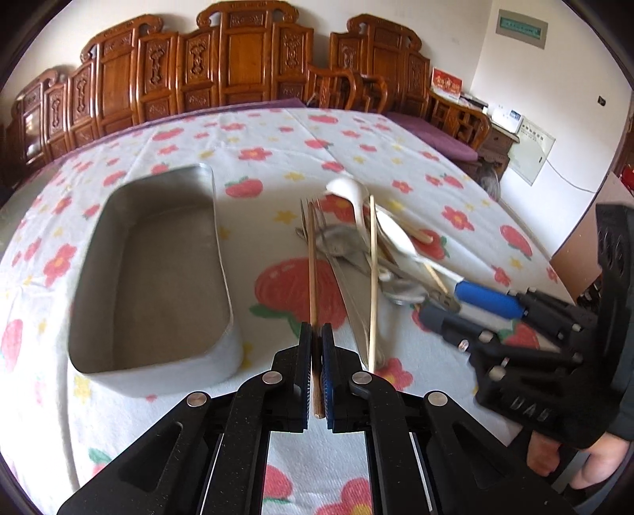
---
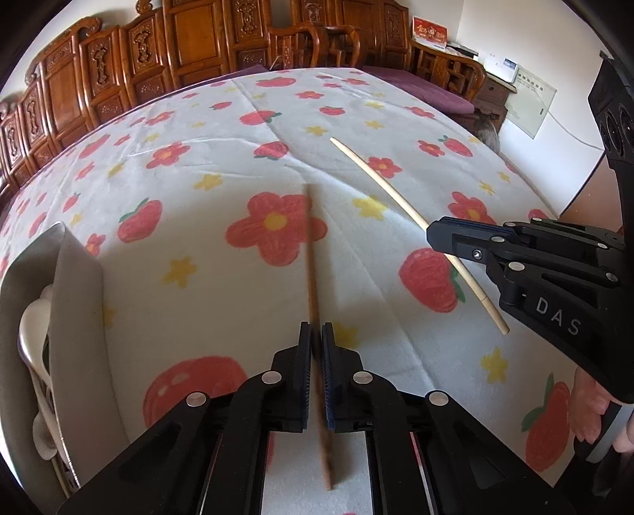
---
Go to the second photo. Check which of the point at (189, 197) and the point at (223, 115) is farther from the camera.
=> The point at (223, 115)
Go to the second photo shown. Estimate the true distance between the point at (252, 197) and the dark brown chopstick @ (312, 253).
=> Approximately 7.1 cm
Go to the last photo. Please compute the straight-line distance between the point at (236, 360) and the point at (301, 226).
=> Approximately 9.8 cm
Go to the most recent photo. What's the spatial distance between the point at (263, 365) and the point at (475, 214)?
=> Approximately 21.9 cm
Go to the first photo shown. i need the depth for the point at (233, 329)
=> Approximately 12.2 cm
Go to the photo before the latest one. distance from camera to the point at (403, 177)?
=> Approximately 36.8 cm
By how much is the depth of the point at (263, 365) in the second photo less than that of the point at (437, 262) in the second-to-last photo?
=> 12.7 cm
